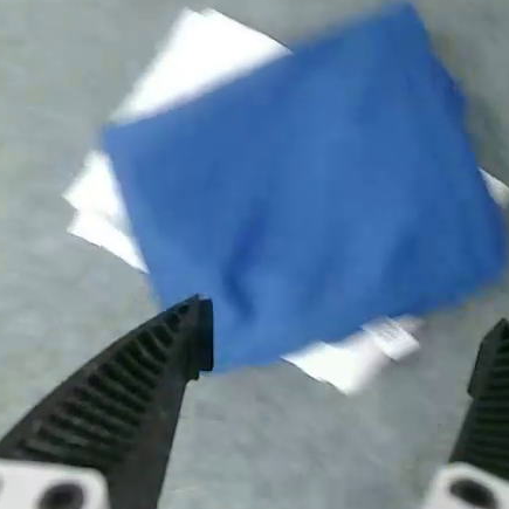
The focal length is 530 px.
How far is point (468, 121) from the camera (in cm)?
27.4
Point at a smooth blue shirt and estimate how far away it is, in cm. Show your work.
Position in the image: (309, 179)
Edges: (144, 252), (468, 138)
Size in pixels = sqrt((468 - 144)^2 + (252 - 138)^2) = 343 px
Real size ≈ 16.3 cm
Distance = focal length * real size / size in pixels = 530 * 16.3 / 343 = 25.2 cm
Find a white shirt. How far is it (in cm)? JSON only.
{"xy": [170, 54], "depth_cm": 28.9}
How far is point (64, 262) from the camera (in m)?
0.31
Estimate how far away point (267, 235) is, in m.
0.25
